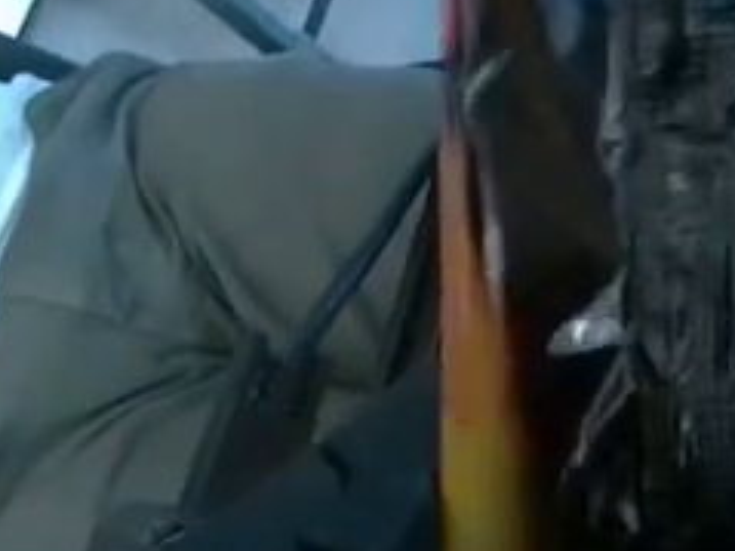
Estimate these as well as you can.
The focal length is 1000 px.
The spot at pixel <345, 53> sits 198.0 cm from the camera.
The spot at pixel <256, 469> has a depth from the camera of 22.4 cm.
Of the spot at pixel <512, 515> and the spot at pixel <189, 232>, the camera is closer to the spot at pixel <512, 515>.
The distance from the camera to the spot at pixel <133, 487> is 55.4 cm.
